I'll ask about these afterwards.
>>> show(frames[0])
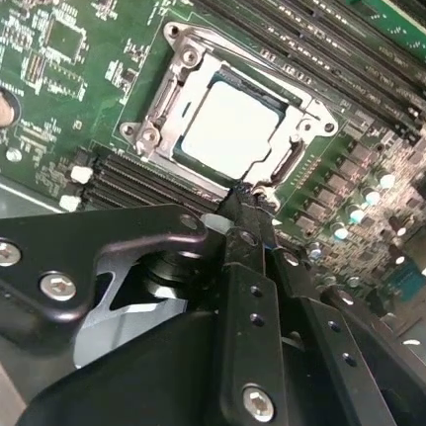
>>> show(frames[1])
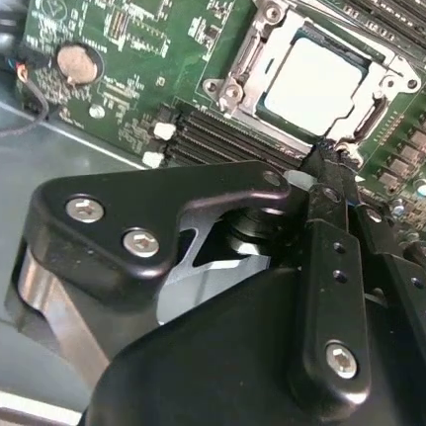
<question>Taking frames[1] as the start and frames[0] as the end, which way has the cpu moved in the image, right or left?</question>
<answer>left</answer>
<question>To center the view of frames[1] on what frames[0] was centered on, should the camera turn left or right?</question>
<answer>right</answer>
